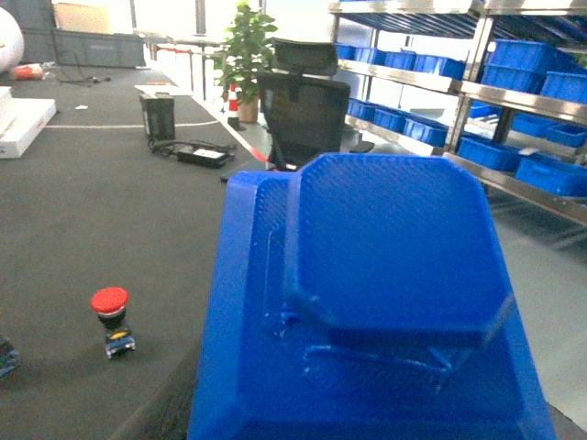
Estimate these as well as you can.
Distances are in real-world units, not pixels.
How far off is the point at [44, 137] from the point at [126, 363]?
around 1012mm
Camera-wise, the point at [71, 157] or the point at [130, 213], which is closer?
the point at [130, 213]
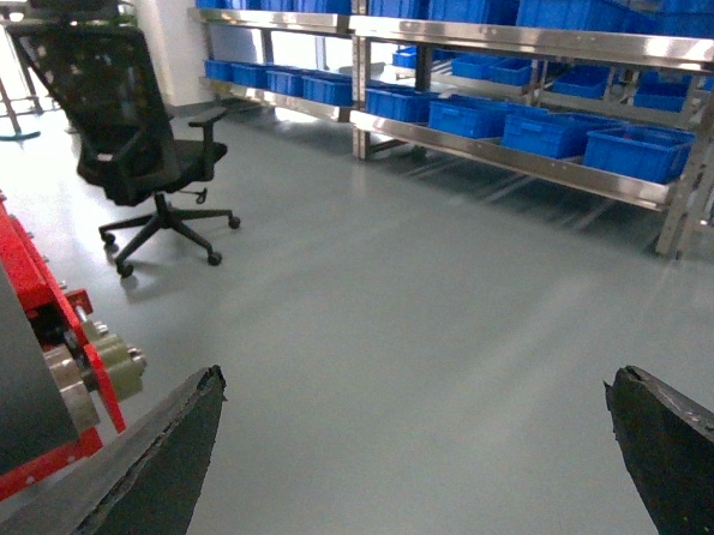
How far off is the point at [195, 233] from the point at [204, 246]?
around 82mm
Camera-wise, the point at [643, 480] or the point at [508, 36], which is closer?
the point at [643, 480]
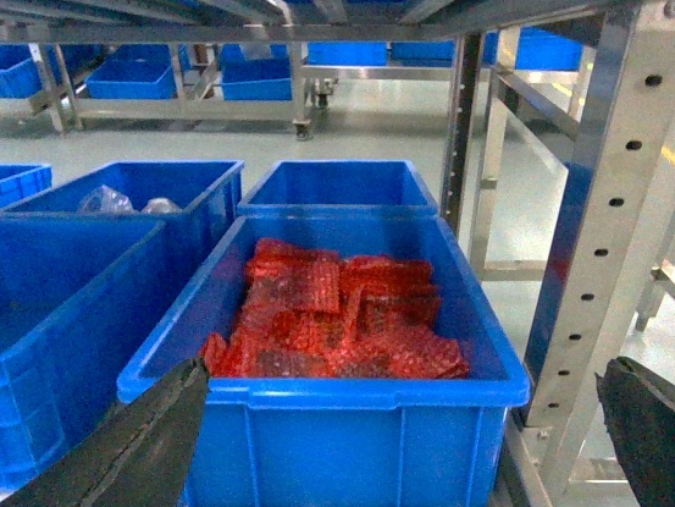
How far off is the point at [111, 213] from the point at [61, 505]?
around 869mm
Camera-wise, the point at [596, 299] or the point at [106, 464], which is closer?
the point at [106, 464]
